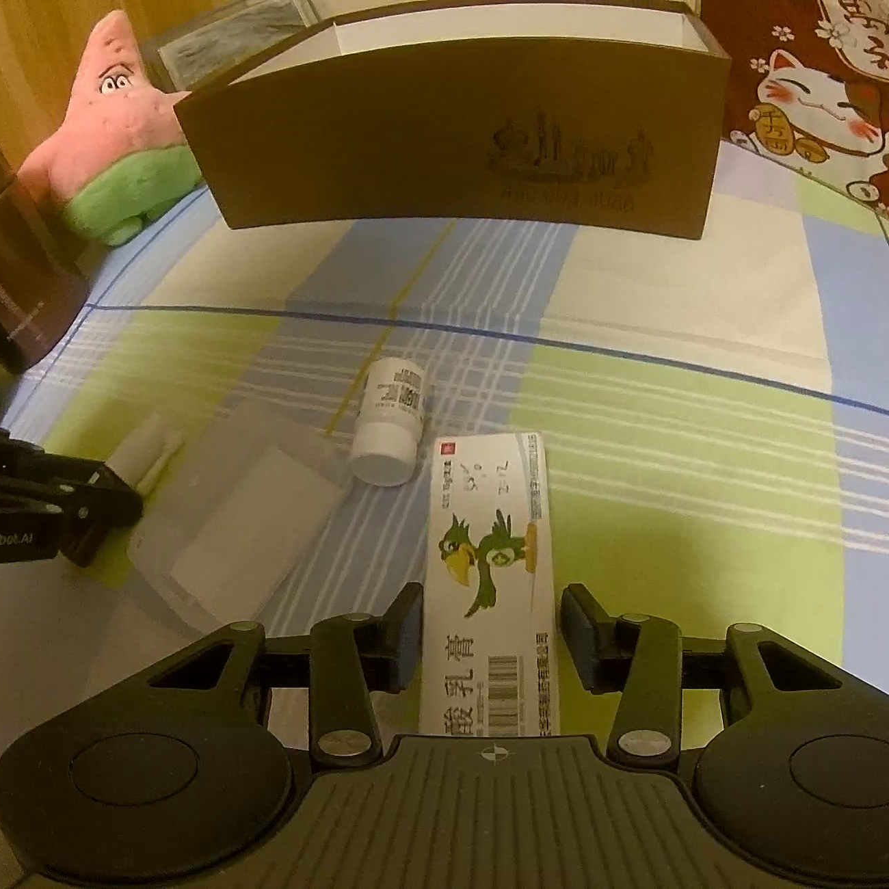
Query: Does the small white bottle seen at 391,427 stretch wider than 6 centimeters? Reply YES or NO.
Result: NO.
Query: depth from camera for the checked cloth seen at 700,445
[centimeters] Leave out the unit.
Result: 20.1
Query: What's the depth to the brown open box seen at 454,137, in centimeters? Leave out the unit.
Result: 24.2
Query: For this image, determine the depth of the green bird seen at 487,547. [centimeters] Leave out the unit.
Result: 14.1
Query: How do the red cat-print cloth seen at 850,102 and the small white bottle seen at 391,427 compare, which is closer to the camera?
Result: small white bottle
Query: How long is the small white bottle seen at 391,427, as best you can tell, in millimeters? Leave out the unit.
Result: 53
